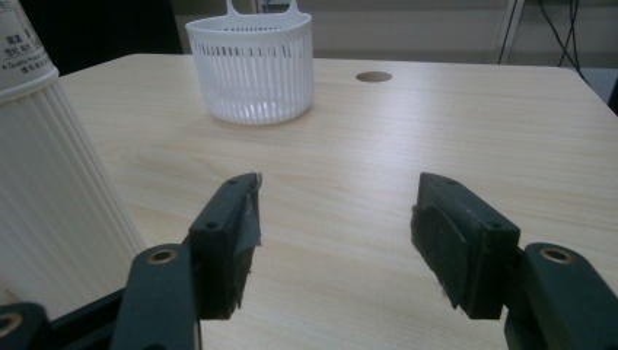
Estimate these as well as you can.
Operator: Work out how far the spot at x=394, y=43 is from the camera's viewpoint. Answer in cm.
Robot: It's roughly 154.8 cm from the lens.
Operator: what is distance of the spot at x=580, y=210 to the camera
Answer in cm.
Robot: Close to 20.5 cm.
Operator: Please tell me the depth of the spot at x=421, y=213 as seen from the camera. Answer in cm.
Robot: That's 9.4 cm.
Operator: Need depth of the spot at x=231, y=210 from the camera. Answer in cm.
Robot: Depth: 7.7 cm.
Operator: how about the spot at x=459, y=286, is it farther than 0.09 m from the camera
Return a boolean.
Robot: false
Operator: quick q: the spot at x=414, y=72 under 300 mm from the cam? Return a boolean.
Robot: false
